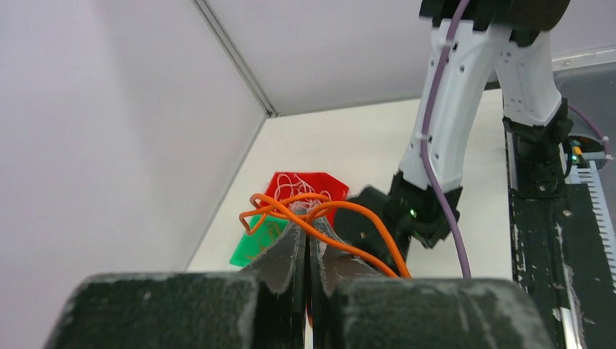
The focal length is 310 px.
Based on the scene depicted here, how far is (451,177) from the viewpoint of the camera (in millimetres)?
359

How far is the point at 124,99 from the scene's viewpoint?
0.694m

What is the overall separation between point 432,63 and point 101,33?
0.682 m

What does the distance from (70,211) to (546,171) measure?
35.16 inches

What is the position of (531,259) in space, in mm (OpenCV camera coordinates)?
(349, 133, 497)

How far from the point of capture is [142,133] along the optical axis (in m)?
0.726

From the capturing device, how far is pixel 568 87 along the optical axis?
67.3 cm

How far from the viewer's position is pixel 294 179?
737 millimetres

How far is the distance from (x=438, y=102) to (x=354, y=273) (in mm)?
303

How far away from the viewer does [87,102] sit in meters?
0.630

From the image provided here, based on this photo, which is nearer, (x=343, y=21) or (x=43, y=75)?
(x=43, y=75)

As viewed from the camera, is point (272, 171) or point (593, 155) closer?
point (593, 155)

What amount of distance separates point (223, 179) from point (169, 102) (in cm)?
26.5

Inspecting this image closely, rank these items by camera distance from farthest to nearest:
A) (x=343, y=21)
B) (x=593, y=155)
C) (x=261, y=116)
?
(x=261, y=116) → (x=343, y=21) → (x=593, y=155)

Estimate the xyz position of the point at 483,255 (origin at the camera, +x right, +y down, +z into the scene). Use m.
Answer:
(0.289, 0.134, 0.528)

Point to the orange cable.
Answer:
[351,205]

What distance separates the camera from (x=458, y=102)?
320mm

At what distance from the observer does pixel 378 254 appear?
34.0 centimetres
